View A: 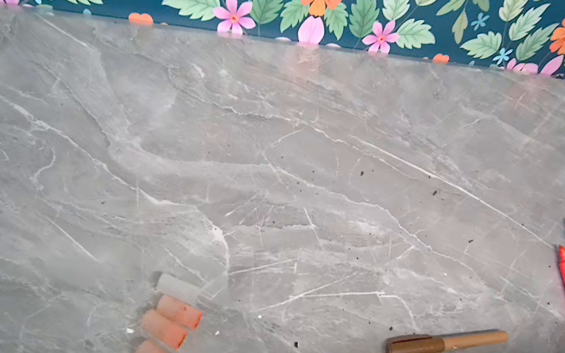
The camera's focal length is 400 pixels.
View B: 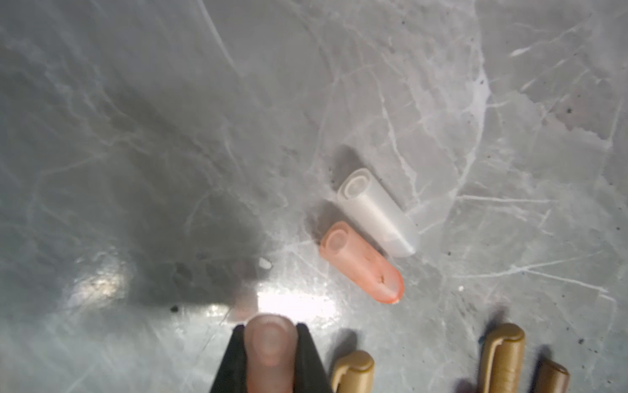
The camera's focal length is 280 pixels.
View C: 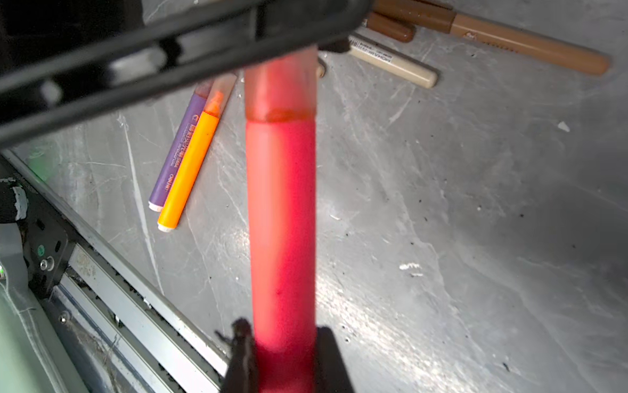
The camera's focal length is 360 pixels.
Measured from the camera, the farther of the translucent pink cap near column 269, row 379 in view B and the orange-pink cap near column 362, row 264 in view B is the orange-pink cap.
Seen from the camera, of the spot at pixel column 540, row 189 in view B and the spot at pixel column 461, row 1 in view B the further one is the spot at pixel column 540, row 189 in view B.
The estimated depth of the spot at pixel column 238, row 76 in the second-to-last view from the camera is nine centimetres.
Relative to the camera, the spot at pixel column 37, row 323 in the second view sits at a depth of eight centimetres.
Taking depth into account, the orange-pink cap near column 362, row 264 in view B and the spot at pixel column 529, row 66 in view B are twelve centimetres apart.
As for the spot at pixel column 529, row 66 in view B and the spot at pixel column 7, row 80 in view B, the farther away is the spot at pixel column 529, row 66 in view B.
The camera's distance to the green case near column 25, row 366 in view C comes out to thirty centimetres.
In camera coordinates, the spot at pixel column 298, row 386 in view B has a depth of seven centimetres.
